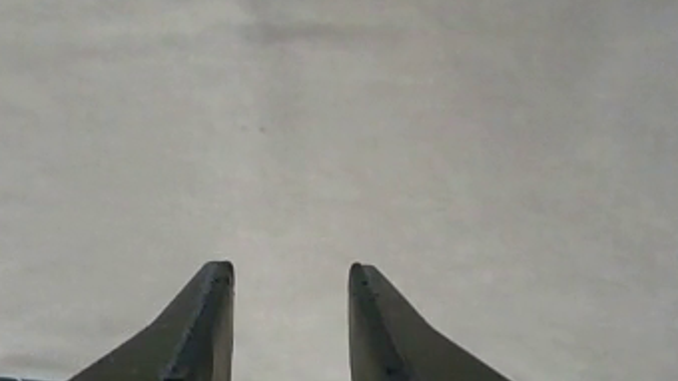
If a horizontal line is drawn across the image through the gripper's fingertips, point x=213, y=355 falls below it.
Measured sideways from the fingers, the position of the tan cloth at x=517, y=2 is 6.0 cm to the right.
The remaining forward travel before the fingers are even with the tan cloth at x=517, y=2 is 8.7 cm.
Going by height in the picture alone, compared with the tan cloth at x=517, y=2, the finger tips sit lower.
